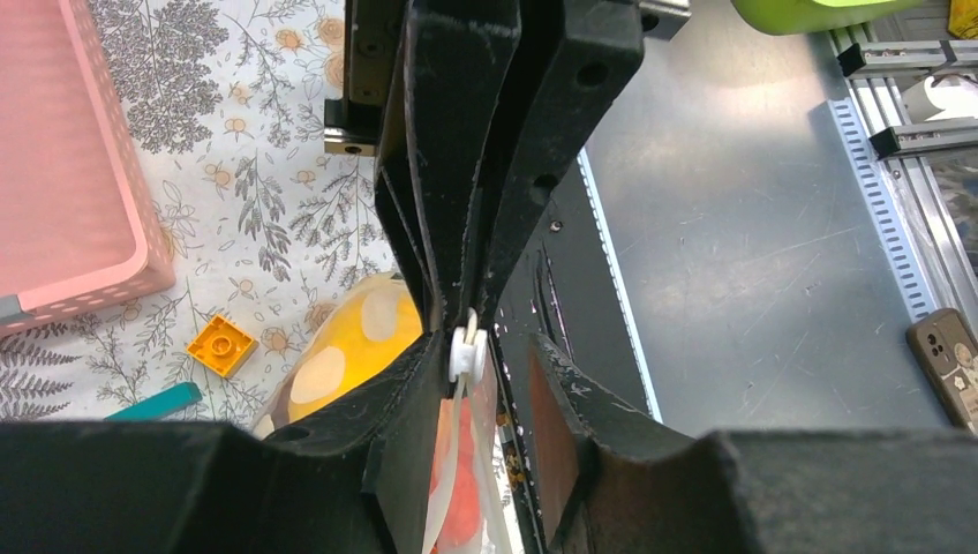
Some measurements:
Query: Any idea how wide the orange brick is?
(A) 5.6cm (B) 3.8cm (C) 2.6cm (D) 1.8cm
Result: (B)
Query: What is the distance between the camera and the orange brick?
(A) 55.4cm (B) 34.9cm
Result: (B)
